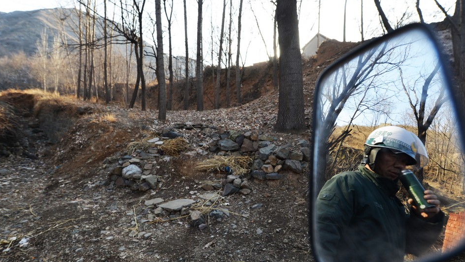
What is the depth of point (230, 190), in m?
4.836
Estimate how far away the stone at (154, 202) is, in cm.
468.0
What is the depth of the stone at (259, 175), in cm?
512.9
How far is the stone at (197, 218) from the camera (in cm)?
387.7
